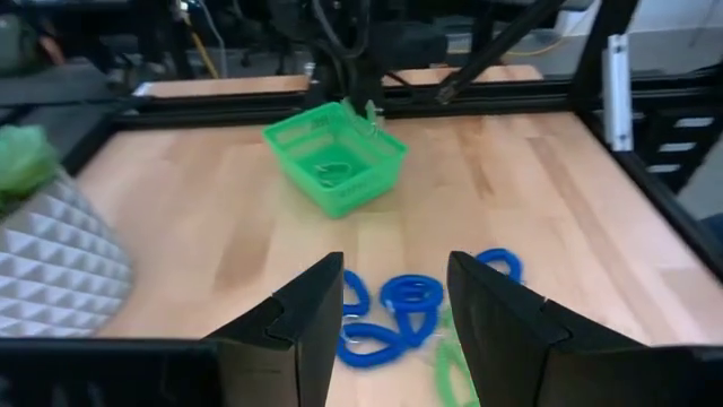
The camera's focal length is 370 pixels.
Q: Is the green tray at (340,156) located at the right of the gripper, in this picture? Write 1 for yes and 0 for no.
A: 0
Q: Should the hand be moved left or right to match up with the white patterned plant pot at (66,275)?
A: Left.
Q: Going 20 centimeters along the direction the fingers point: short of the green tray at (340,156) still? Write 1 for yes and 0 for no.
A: 1
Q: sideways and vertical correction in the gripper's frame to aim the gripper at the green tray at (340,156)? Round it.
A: 4 centimeters left, then 5 centimeters down.
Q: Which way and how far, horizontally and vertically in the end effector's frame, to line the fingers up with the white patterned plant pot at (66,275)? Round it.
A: 24 centimeters left, then 9 centimeters down.
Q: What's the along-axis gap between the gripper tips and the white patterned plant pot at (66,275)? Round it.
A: 15 centimeters.
